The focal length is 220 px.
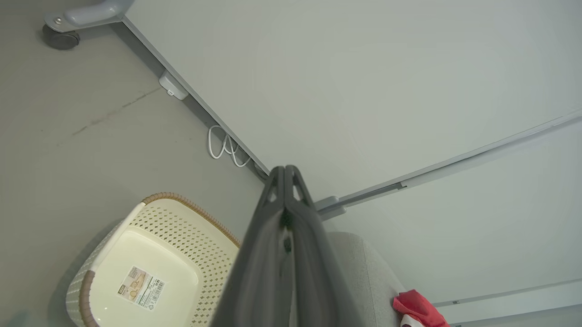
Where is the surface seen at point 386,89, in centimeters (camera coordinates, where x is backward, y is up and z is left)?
(-64.9, 19.8, -28.0)

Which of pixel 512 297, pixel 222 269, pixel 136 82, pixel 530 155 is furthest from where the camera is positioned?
pixel 512 297

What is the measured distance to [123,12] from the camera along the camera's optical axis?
0.580 meters

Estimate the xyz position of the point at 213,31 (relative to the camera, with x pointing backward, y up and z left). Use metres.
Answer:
(-0.596, 0.342, 0.211)

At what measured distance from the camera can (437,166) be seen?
0.800m

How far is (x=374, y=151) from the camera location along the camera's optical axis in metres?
0.785

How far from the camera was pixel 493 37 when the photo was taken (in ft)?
1.772

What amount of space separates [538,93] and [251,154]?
91.6 centimetres

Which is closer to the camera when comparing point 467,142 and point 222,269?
point 222,269

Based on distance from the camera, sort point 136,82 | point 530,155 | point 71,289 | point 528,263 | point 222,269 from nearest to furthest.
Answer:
point 71,289 → point 222,269 → point 136,82 → point 530,155 → point 528,263

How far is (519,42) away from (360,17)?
0.418m

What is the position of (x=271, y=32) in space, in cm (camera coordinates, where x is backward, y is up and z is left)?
(-58.5, 33.0, 5.3)

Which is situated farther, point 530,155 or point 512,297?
point 512,297

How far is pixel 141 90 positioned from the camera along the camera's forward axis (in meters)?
0.636

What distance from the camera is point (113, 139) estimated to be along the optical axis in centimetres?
51.3

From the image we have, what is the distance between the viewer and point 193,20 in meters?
0.585

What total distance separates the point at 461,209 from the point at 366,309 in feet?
2.185

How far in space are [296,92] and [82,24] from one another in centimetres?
55.0

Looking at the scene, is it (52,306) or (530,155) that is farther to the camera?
(530,155)

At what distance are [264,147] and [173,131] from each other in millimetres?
302

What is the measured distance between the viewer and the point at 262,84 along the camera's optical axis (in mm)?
675

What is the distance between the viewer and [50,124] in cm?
41.8

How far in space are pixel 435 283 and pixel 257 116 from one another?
137.2cm
